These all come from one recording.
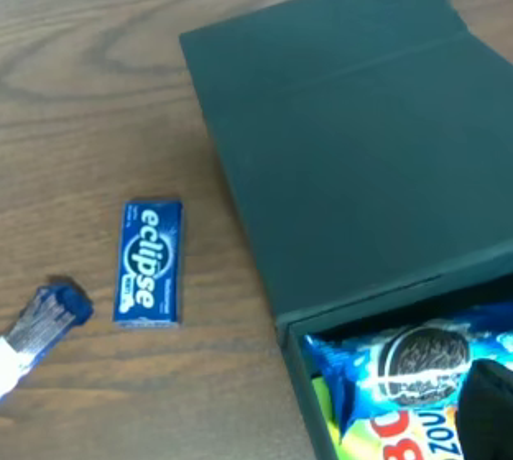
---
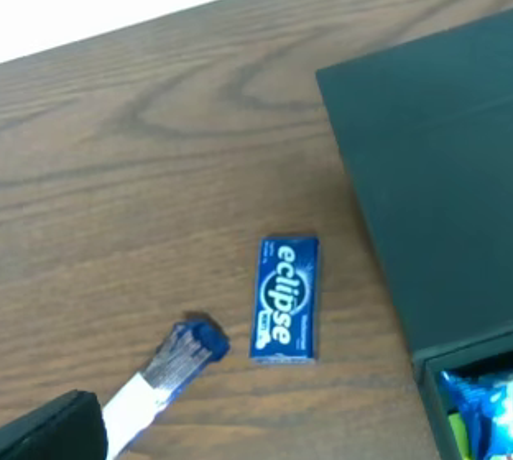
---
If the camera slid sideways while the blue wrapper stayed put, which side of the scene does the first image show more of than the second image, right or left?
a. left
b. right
b. right
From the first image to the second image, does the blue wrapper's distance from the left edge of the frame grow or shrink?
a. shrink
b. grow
b. grow
